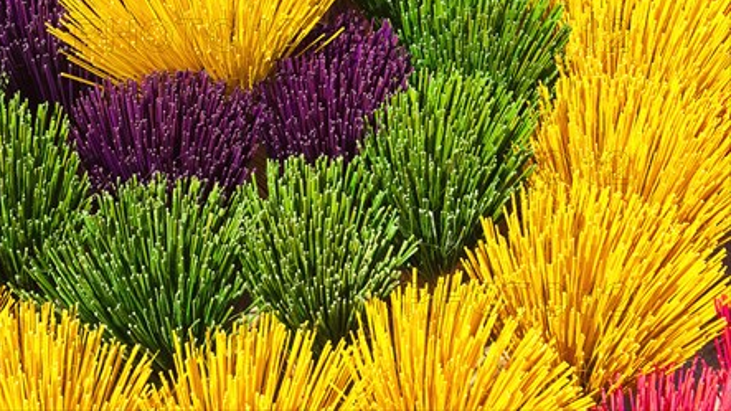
Q: Before I do anything, I need to know how wide the green bristle bundle at (149,264) is. Answer in meters. Roughly is fine.
A: 0.2 meters
